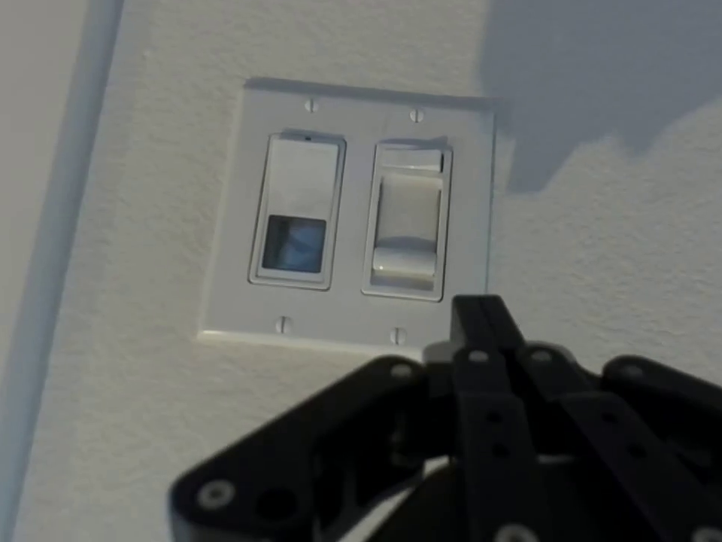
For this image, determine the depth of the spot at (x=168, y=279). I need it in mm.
229 mm from the camera.
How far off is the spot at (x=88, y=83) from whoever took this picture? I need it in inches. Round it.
The spot at (x=88, y=83) sits about 9 in away.
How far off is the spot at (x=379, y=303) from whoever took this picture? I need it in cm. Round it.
Its depth is about 22 cm.
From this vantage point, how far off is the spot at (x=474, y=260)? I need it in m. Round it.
0.23 m from the camera.
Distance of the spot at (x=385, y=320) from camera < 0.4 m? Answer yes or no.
Yes.
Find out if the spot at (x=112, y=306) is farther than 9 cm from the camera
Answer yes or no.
Yes.
